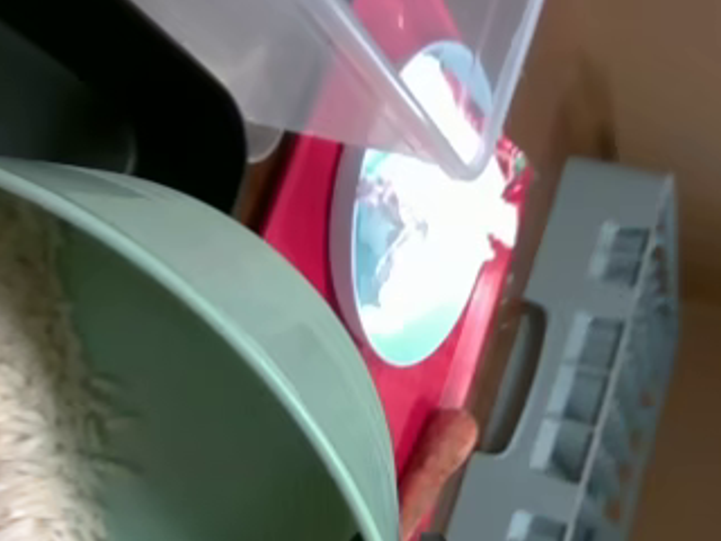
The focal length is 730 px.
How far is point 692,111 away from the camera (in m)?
0.72

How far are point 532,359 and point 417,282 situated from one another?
0.25 m

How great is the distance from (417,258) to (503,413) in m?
0.27

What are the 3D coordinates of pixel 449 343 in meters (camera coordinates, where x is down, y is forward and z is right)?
(0.055, 0.539, 0.067)

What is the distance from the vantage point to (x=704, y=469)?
1032 mm

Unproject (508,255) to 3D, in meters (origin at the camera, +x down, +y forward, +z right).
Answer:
(-0.011, 0.577, 0.118)

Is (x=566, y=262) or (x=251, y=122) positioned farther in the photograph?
(x=566, y=262)

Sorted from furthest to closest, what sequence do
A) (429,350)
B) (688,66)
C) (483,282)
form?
(688,66) > (483,282) > (429,350)

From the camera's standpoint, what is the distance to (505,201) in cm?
50.5

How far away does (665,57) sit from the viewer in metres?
0.67

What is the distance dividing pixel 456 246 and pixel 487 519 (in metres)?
0.27

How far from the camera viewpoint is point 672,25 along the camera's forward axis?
2.051 ft

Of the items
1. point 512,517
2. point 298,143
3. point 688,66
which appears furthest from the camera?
point 688,66

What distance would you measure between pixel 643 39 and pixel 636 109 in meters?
0.12

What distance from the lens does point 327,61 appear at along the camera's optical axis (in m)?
0.21

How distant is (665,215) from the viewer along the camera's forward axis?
733 millimetres

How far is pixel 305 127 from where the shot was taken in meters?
0.27

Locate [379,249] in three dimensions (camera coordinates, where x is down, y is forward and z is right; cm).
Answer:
(-1.2, 41.3, 1.1)

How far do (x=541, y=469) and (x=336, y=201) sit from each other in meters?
0.37

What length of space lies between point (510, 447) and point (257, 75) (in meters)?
0.48

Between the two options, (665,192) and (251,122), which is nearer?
(251,122)

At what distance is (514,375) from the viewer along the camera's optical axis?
2.205ft

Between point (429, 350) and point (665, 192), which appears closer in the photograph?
point (429, 350)
